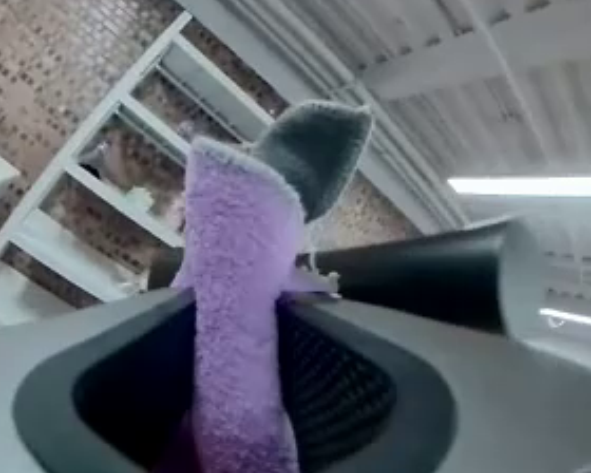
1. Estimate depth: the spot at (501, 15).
1.44 m
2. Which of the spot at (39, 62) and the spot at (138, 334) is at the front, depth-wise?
the spot at (138, 334)
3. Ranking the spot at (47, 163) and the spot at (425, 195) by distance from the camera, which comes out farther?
the spot at (425, 195)
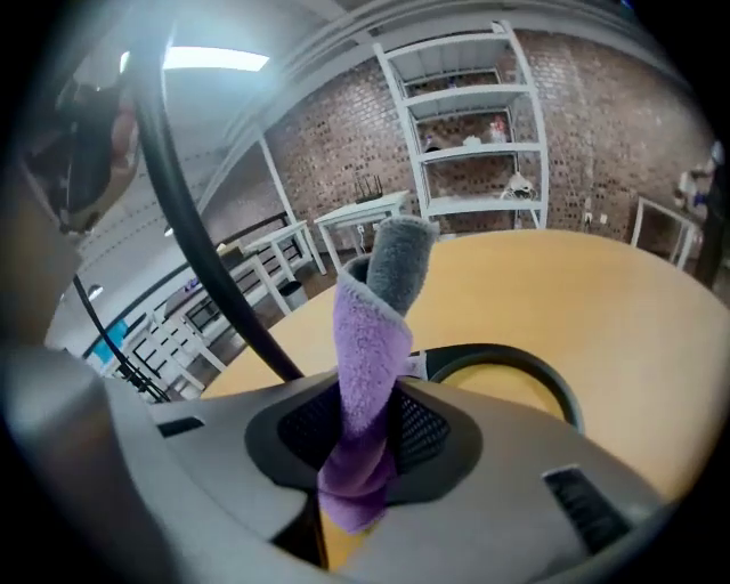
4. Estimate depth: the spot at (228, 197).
3.23 m
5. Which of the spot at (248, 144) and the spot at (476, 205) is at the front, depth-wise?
the spot at (476, 205)
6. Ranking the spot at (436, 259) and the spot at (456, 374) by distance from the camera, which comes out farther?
the spot at (436, 259)
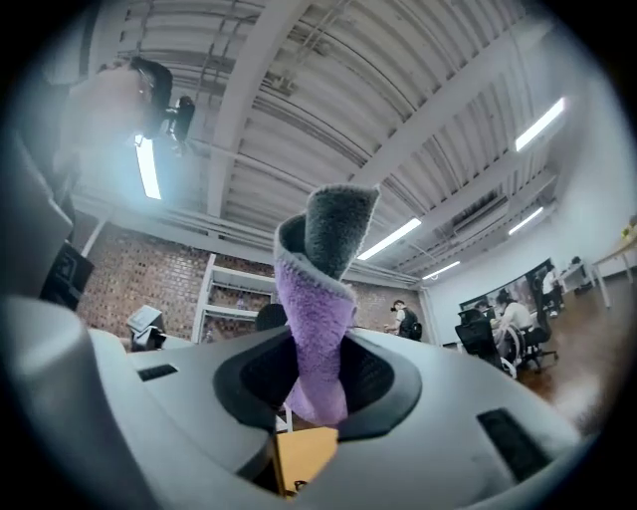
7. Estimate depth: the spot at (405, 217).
2.55 m
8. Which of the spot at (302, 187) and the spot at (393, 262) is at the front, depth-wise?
the spot at (302, 187)
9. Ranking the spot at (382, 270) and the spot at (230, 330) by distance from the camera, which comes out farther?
the spot at (382, 270)
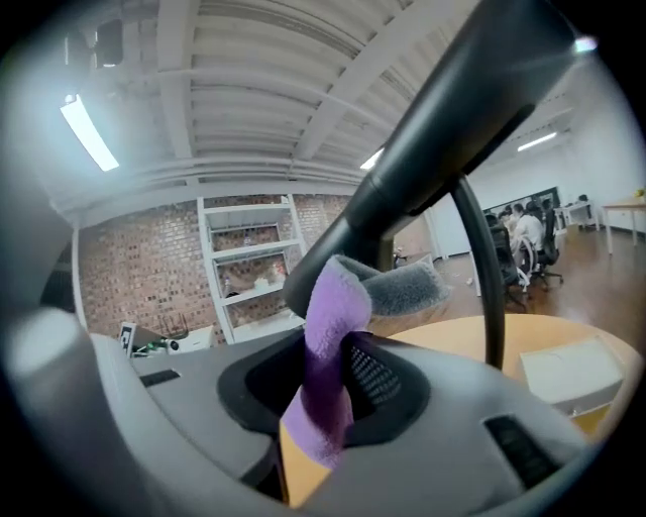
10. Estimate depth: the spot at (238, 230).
1.90 m
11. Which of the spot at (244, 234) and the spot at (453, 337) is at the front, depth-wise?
the spot at (453, 337)
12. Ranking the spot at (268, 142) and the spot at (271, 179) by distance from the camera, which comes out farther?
the spot at (271, 179)
